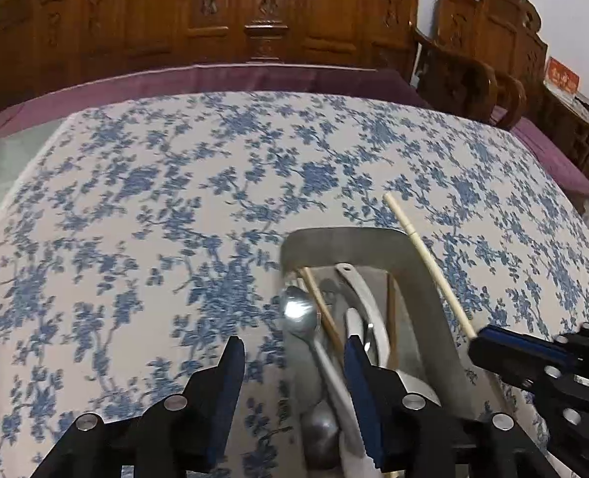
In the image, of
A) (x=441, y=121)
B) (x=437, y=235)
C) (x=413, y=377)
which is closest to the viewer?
(x=413, y=377)

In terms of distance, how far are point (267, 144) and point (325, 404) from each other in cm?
34.6

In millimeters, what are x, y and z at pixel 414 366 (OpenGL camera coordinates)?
(104, -107, -232)

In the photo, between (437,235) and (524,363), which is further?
(437,235)

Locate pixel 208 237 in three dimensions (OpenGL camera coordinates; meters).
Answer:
(-0.087, 0.002, -0.302)

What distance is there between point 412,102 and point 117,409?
3.521ft

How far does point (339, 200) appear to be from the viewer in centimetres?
35.9

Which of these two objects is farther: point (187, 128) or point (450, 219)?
point (187, 128)

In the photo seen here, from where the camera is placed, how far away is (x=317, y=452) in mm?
180

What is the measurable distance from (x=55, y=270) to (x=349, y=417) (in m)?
0.319

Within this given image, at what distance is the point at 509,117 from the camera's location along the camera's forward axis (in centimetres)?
69.2

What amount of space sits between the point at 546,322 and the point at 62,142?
790mm

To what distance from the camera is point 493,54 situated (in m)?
1.026

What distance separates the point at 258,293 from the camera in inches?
10.49

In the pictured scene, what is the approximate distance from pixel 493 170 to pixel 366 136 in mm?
256

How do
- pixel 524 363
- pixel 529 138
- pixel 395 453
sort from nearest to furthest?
pixel 395 453 → pixel 524 363 → pixel 529 138

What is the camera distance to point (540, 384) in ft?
0.297

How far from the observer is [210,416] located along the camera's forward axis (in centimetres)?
7.3

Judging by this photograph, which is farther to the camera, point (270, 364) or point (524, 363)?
point (270, 364)

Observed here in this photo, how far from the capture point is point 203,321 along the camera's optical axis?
243 millimetres

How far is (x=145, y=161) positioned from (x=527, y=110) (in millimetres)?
1714

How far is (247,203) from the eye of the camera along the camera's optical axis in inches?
13.38

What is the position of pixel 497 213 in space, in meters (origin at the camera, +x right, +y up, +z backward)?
(0.306, 0.045, -0.390)
